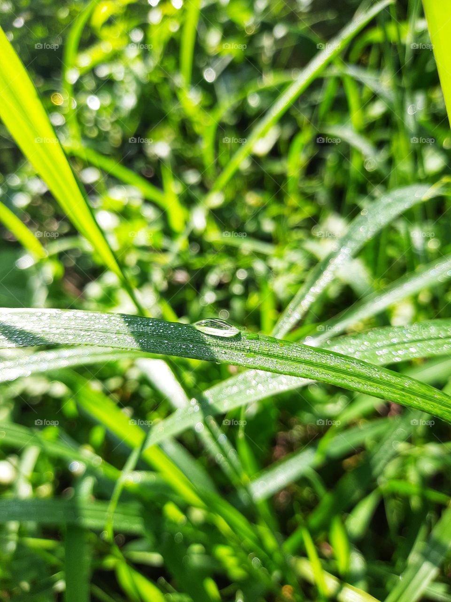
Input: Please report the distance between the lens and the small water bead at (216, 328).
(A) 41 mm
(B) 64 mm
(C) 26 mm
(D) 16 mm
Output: B
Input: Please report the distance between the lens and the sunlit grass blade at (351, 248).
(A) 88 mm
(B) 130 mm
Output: A
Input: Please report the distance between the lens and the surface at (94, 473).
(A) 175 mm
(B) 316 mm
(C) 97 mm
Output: C
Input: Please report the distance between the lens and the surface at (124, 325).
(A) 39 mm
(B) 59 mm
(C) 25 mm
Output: B
